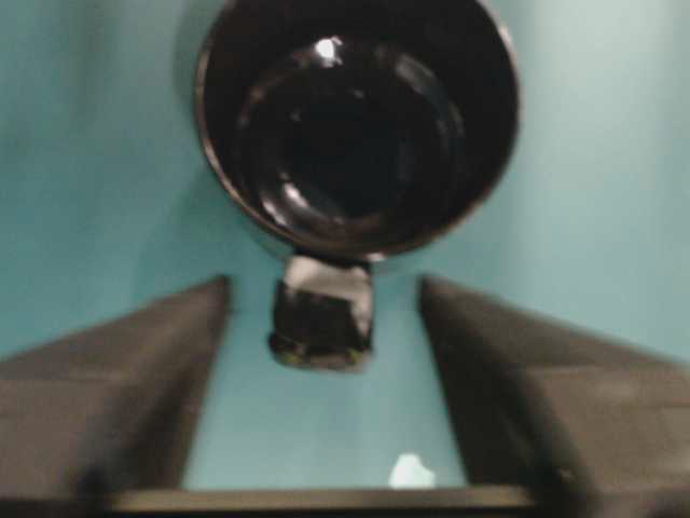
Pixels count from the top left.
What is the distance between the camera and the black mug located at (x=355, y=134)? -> 205 millimetres.
